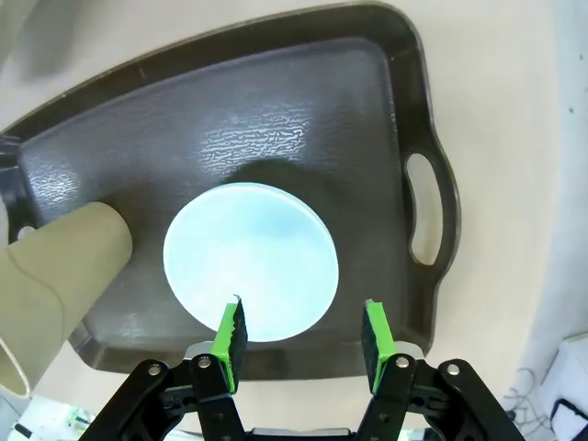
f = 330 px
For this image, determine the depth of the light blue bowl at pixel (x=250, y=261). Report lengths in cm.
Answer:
That's 20.8 centimetres.
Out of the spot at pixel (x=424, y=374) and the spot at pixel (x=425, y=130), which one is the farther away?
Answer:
The spot at pixel (x=425, y=130) is farther.
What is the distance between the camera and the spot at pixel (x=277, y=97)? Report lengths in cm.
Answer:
That's 21.5 centimetres.
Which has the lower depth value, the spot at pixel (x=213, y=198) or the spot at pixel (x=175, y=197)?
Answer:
The spot at pixel (x=213, y=198), I think.
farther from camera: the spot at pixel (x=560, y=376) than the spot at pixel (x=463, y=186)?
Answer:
yes
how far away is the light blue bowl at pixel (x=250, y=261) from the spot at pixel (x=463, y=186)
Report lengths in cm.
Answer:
Straight line: 16.5 centimetres.
